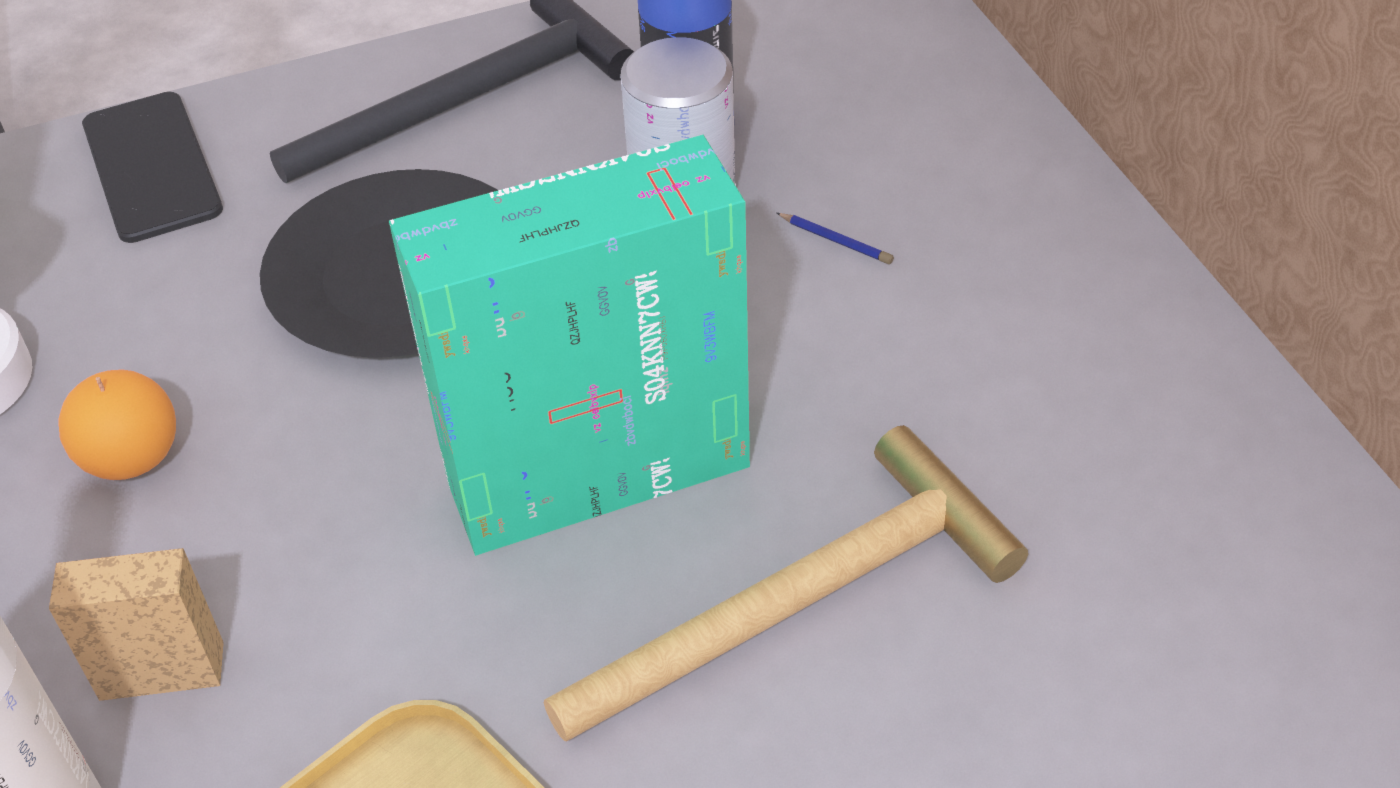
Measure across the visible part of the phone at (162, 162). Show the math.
Real span ≈ 7.3 cm
Opposite edges: (101, 182), (200, 150)
Span in pixels = √((200 − 101)² + (182 − 150)²) = 104 px
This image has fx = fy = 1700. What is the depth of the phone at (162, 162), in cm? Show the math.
Distance from the camera = focal length × real span ÷ span in pixels = 1700 × 7.3 ÷ 104 = 119.3 cm
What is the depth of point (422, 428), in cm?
105.7
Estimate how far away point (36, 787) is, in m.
0.800
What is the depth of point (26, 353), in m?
1.091
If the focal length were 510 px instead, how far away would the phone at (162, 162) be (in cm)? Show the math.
Distance from the camera = focal length × real span ÷ span in pixels = 510 × 7.3 ÷ 104 = 35.8 cm
